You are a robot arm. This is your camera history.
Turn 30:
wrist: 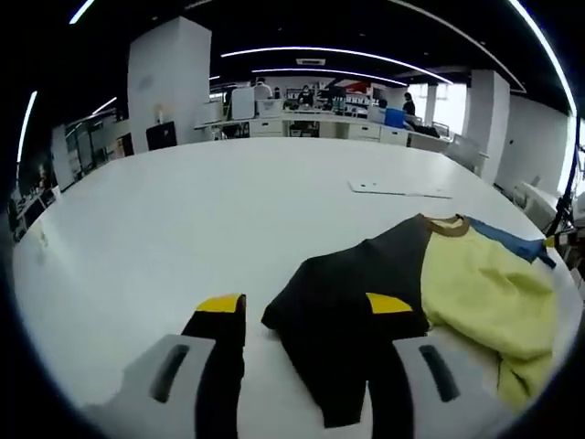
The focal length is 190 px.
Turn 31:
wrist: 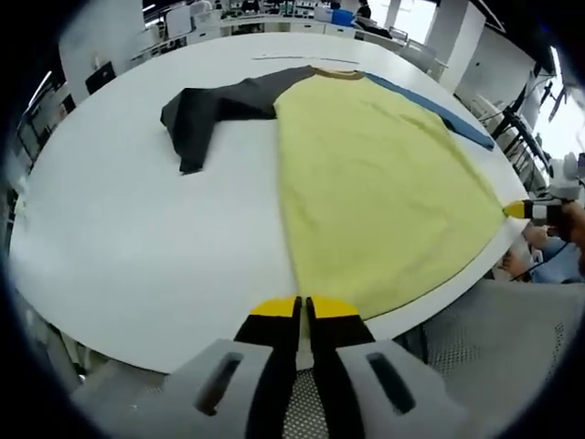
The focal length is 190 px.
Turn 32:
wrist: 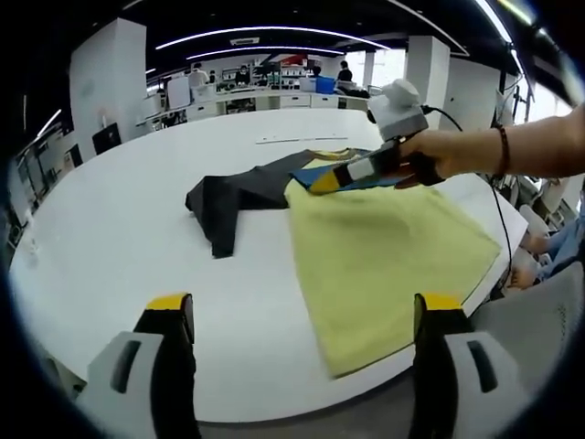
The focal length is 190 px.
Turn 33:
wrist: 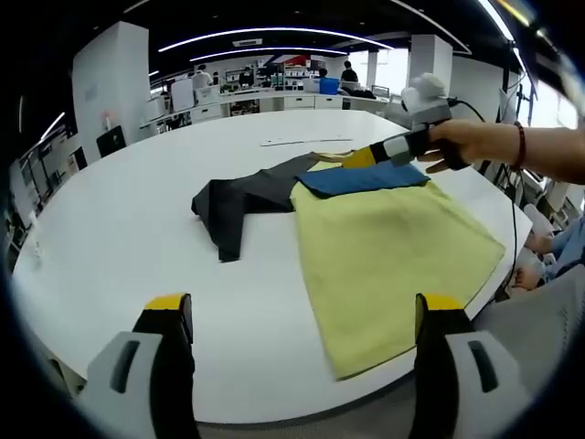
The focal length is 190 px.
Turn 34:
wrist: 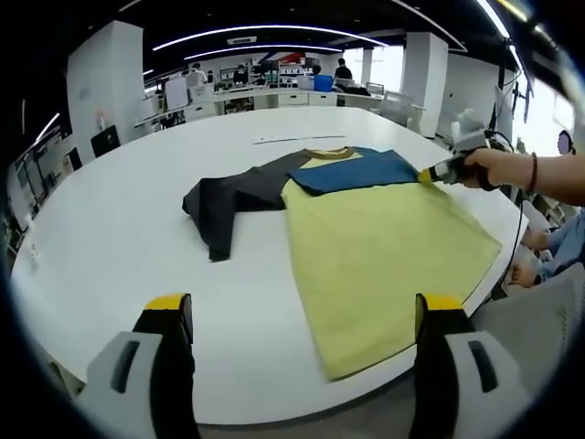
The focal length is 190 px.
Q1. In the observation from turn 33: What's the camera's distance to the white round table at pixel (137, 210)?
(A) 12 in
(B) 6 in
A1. (A)

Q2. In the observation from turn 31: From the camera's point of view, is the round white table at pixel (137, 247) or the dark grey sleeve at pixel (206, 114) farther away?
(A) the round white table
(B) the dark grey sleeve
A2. (B)

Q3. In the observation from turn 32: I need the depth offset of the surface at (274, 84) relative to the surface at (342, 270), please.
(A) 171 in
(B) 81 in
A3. (A)

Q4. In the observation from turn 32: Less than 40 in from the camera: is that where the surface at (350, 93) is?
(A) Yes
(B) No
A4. (B)

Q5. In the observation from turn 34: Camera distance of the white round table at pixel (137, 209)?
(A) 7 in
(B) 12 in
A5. (B)

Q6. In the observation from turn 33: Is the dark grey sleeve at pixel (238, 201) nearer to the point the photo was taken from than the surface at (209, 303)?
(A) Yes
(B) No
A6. (B)

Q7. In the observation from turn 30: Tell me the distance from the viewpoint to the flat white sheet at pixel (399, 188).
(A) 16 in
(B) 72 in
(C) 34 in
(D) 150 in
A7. (A)

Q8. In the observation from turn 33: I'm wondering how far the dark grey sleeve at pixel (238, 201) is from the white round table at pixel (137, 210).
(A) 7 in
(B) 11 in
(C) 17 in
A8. (B)

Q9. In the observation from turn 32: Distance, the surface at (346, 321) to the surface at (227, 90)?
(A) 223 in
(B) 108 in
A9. (A)

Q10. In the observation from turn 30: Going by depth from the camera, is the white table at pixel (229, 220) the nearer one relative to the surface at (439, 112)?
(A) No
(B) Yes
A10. (B)

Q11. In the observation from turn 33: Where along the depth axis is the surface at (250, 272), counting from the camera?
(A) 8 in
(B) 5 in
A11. (A)

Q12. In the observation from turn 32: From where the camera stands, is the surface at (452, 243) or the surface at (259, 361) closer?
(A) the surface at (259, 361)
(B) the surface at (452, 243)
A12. (A)

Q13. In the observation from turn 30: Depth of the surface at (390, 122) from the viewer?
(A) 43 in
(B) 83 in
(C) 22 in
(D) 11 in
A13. (B)

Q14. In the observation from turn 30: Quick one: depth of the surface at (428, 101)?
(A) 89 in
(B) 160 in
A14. (B)

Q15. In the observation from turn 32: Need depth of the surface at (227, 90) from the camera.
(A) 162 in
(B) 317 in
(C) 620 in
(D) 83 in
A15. (A)

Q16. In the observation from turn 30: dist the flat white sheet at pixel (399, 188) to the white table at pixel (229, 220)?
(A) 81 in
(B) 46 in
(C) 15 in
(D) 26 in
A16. (C)

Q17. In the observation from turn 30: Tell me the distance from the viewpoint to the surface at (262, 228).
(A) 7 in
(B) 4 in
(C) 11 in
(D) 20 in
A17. (C)

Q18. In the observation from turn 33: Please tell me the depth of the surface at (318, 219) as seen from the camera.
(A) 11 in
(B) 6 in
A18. (A)

